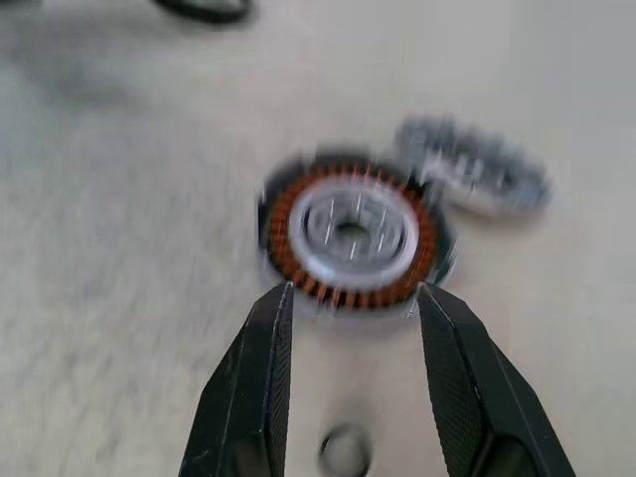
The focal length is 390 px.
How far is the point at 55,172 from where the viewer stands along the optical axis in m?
0.206

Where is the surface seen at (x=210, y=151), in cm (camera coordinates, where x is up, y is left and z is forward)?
(4.8, 5.7, 21.9)

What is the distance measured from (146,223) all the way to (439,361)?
0.514ft

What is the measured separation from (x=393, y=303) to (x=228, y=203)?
9.8 centimetres

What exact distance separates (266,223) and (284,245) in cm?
1.5

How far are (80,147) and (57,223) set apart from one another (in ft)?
0.169

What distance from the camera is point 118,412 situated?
0.139m

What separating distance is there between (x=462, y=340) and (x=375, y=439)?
0.074 metres

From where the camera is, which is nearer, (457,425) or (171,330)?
(457,425)

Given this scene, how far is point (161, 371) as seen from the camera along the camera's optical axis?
0.485 feet

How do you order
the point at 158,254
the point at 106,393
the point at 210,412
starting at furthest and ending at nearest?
the point at 158,254 > the point at 106,393 > the point at 210,412

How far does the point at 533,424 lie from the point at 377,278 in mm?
100

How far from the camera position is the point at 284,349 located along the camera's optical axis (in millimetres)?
80

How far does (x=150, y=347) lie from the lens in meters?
0.153

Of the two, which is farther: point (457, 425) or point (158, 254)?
point (158, 254)

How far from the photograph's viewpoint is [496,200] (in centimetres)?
19.2

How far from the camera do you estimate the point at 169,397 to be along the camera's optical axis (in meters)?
0.142

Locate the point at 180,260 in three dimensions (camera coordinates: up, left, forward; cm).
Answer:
(-1.1, 6.1, 18.0)

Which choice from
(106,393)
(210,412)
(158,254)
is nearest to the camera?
(210,412)

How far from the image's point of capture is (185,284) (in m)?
0.172

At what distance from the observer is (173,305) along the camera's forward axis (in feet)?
0.542

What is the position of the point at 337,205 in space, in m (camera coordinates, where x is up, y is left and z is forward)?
(0.014, -0.011, 0.180)
